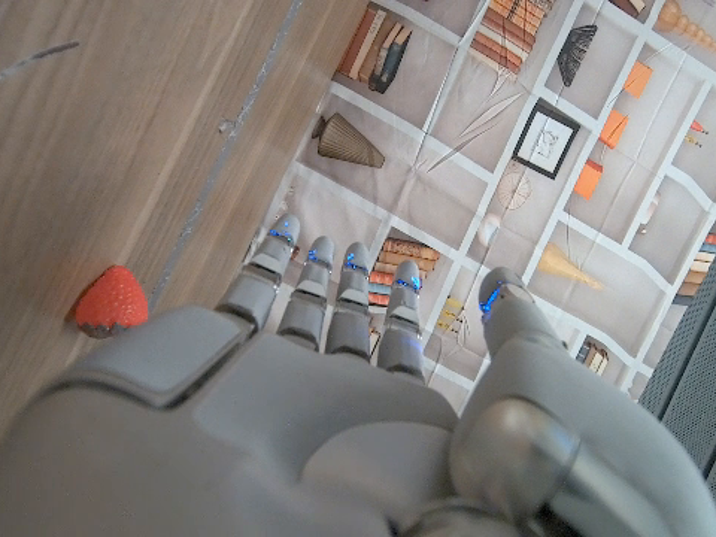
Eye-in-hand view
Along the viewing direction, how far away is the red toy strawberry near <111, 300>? roughly 23.2 cm
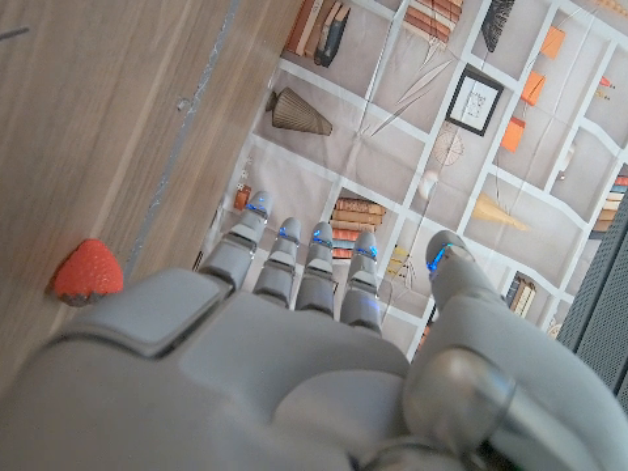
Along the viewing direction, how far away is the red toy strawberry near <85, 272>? roughly 22.7 cm
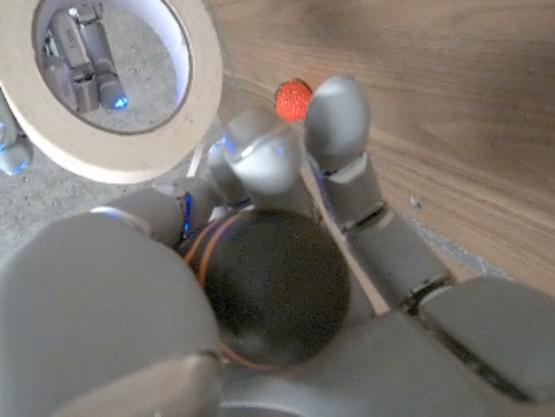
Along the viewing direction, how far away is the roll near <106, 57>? roughly 23.1 cm
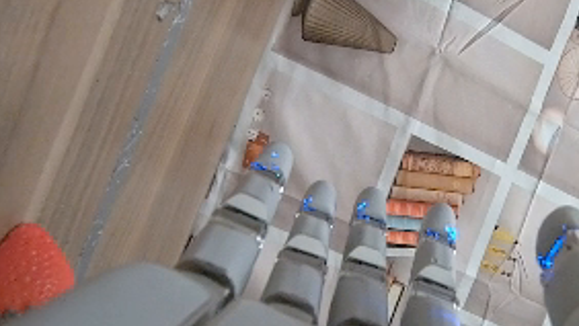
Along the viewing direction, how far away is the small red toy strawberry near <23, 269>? roughly 25.0 cm
